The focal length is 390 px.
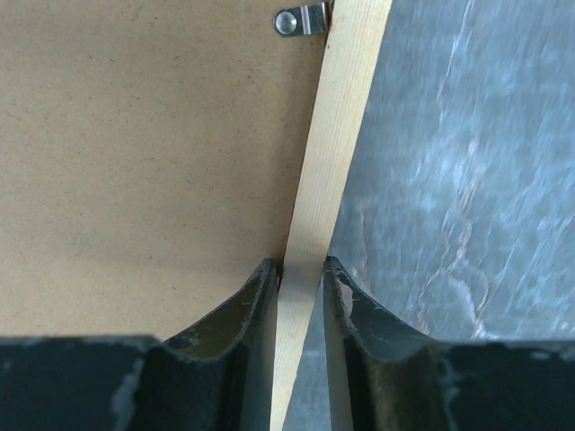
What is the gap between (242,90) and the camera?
0.128m

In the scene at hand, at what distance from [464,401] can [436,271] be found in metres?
0.133

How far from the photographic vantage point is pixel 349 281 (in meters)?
0.113

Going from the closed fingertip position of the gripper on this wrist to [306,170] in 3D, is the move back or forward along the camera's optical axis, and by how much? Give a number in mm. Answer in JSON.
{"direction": "back", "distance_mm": 19}

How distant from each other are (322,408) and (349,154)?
0.470ft

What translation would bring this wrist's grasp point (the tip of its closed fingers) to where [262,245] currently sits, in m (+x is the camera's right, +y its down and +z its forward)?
(-0.015, -0.007, 0.004)

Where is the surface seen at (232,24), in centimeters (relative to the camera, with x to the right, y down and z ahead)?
(-1.7, -5.8, 11.9)

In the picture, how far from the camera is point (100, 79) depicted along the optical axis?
0.436 feet

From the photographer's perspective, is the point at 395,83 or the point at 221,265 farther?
the point at 221,265

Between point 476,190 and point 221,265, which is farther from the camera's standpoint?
point 221,265

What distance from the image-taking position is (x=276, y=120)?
0.427ft

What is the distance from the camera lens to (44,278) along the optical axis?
0.176 meters

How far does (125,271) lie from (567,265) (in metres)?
0.180

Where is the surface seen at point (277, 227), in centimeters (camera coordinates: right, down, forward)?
(-0.4, 0.5, 14.8)

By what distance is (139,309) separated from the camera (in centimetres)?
17.7

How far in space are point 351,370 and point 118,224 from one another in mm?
124

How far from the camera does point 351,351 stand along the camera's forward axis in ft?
0.219

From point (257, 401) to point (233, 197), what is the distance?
0.256 feet

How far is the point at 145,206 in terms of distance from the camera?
15.2cm

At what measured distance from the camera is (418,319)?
167mm

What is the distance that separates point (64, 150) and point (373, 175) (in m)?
0.114

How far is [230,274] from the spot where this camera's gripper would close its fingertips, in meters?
0.031

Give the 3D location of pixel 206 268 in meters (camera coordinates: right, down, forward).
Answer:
(-0.033, 0.022, 0.161)

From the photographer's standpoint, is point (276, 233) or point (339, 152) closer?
point (339, 152)

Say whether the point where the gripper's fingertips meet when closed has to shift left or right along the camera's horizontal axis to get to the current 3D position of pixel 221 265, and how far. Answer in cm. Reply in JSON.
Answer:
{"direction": "left", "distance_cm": 3.2}
